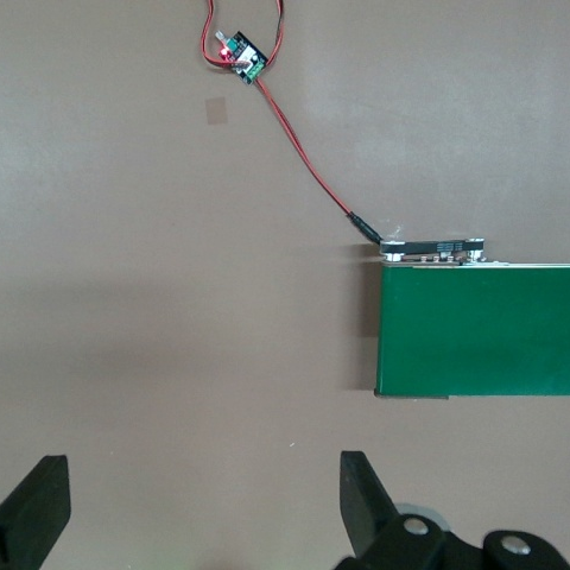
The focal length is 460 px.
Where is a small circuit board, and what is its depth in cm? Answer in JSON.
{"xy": [239, 50], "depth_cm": 52.4}
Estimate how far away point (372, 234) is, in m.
0.561
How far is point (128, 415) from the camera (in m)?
0.625
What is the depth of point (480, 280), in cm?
49.7
